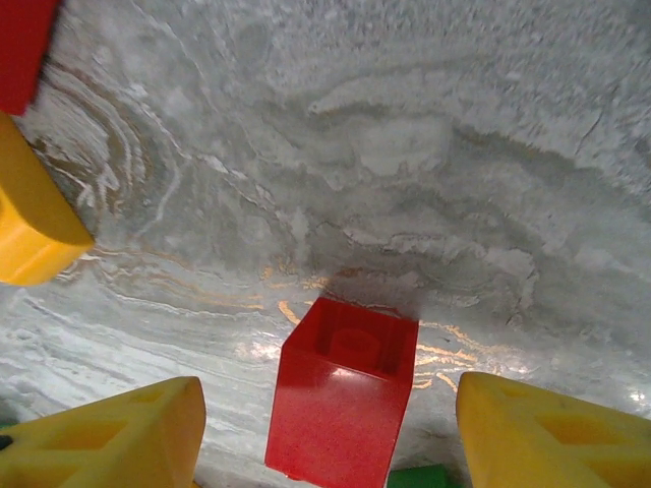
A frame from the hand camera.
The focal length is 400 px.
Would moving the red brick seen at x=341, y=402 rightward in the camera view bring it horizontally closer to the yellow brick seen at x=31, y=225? no
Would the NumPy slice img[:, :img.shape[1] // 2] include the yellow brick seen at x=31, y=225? yes
